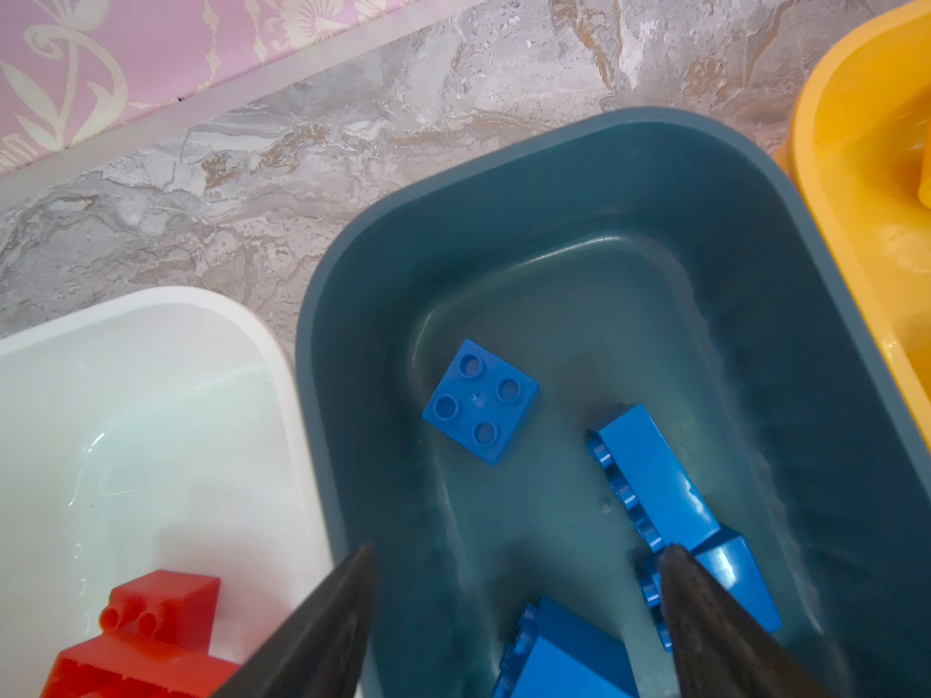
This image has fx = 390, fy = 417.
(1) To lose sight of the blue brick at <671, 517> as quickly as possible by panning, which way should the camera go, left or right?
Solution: left
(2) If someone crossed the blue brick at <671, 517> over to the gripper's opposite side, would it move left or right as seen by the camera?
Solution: left
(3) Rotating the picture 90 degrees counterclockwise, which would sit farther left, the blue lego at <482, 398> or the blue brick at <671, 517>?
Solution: the blue lego
